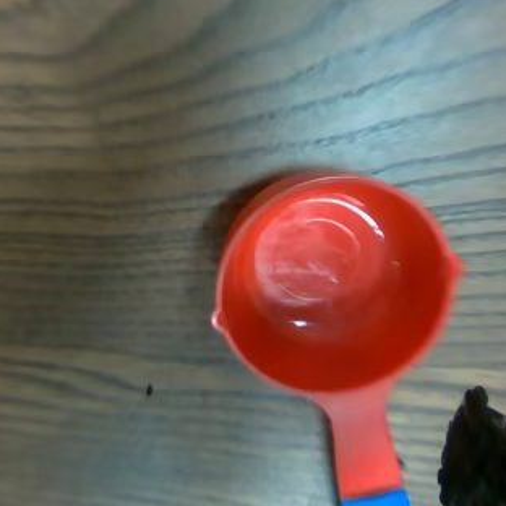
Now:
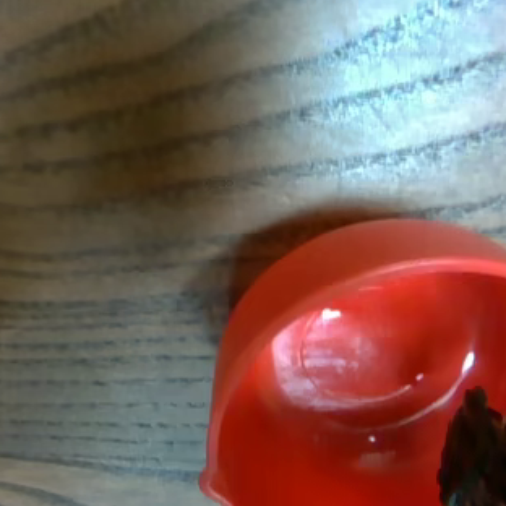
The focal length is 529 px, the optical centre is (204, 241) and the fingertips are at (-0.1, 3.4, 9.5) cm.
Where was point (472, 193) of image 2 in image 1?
[375, 163]
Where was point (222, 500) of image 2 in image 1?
[224, 331]
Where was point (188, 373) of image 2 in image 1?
[202, 283]
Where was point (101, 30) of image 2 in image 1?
[153, 66]
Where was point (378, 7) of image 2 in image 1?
[314, 54]
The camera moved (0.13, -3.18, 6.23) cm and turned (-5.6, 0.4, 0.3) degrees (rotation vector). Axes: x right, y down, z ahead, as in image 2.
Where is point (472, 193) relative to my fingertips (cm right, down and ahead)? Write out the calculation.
Match in image 1: (375, 163)
Lens distortion: small
Corrected for the turn = (375, 163) rotated by (5.6, -0.4, -0.3) degrees = (374, 109)
Parallax in x = 374 - 472 = -98 px
Pixels from centre = 374 - 204 = 170 px
Depth = (focal length · move right - pixels from centre · move ahead) / parallax = (529 · 0.13 - 170 · 6.23) / (-98) = (68.77 - 1059.1) / (-98) = -990.33 / (-98) = 10.1 cm
Right of the camera = (x - centre x) · depth / focal length = (472 - 204) · 10.1 / 529 = 5.1 cm
Down from the camera = (y - centre y) · depth / focal length = (193 - 241) · 10.1 / 529 = -0.9 cm
From the fingertips = (right, down, depth) - fingertips = (5.1, -0.9, 10.1) - (-0.1, 3.4, 9.5) = (5.2, -4.3, 0.6) cm
Would closing now pinch that exact spot? no
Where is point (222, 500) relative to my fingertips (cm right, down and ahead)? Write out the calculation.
Match in image 1: (224, 331)
Lens distortion: small
Corrected for the turn = (224, 331) rotated by (5.6, -0.4, -0.3) degrees = (220, 278)
Parallax in y = 278 - 500 = -222 px
Pixels from centre = 278 - 241 = 37 px
Depth = (focal length · move down - pixels from centre · move ahead) / parallax = (529 · (-3.18) - 37 · 6.23) / (-222) = (-1682.22 - 230.51) / (-222) = -1912.73 / (-222) = 8.6 cm
Right of the camera = (x - centre x) · depth / focal length = (222 - 204) · 8.6 / 529 = 0.3 cm
Down from the camera = (y - centre y) · depth / focal length = (500 - 241) · 8.6 / 529 = 4.2 cm
From the fingertips = (right, down, depth) - fingertips = (0.3, 4.2, 8.6) - (-0.1, 3.4, 9.5) = (0.4, 0.8, -0.9) cm
Would closing now pinch that exact spot? yes
